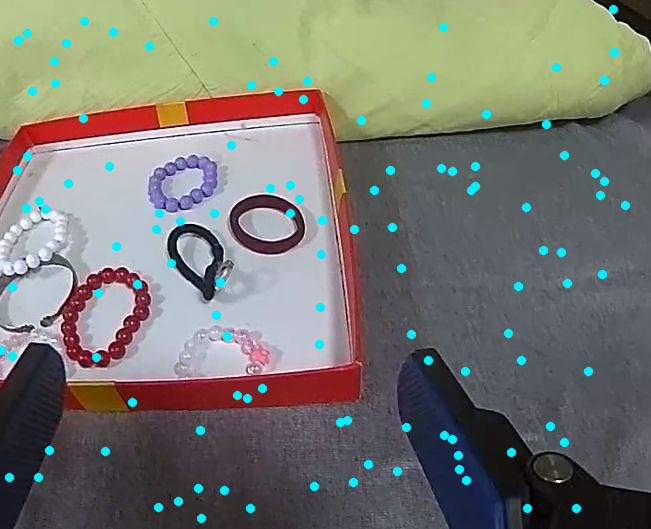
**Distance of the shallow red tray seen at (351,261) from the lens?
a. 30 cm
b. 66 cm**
a.

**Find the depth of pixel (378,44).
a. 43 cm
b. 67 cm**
a.

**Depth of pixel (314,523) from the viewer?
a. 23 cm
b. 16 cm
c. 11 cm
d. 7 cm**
a.

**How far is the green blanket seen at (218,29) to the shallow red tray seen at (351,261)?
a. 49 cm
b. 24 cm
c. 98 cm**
b.

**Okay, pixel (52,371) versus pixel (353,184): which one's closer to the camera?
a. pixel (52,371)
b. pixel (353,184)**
a.

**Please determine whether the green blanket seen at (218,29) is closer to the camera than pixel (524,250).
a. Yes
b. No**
b.

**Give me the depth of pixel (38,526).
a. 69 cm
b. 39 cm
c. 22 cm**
c.

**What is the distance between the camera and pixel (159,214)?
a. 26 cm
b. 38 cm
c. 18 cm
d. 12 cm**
b.

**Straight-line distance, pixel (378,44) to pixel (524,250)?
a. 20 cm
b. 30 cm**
a.

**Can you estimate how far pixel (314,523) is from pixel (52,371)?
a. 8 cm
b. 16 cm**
b.

